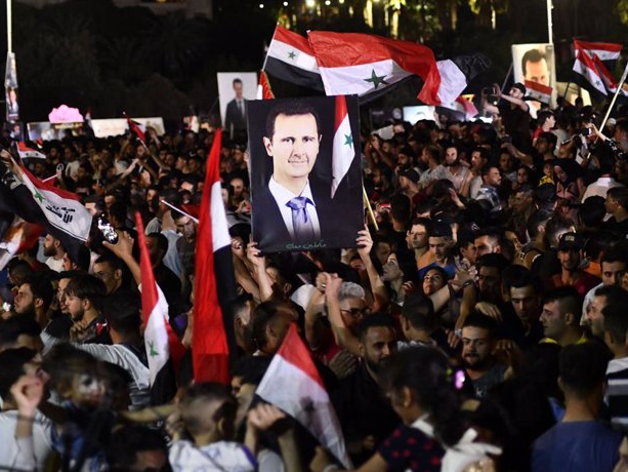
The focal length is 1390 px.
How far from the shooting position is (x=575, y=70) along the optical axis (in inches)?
818

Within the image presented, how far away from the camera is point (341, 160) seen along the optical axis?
9.23m

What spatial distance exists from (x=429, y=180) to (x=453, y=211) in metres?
4.69

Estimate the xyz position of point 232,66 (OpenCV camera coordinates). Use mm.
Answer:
(-3590, -7427, 61069)

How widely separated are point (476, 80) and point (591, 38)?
31858mm

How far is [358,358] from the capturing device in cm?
745

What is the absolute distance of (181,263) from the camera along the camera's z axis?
11.9 meters

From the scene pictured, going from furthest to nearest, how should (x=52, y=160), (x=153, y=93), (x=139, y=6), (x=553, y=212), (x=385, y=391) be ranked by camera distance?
(x=139, y=6) > (x=153, y=93) > (x=52, y=160) > (x=553, y=212) > (x=385, y=391)

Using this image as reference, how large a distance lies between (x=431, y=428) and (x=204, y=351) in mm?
1694

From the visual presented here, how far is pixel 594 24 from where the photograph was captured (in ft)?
165

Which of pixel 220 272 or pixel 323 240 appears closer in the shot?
pixel 220 272

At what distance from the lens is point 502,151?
17386mm

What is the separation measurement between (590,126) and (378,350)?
33.2 ft

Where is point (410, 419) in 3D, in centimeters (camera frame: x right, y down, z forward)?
(37, 71, 541)

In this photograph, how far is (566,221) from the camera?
1060 cm

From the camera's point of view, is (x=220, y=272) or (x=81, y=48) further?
(x=81, y=48)

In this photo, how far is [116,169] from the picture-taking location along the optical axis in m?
23.3

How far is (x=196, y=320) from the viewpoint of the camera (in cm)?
676

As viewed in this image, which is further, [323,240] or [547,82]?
[547,82]

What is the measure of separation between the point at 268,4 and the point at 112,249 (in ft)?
198

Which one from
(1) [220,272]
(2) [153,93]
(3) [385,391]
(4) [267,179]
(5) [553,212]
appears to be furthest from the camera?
(2) [153,93]

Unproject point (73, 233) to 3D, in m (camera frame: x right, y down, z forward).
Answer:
(-1.97, -0.02, 11.43)

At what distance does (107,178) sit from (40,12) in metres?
44.3
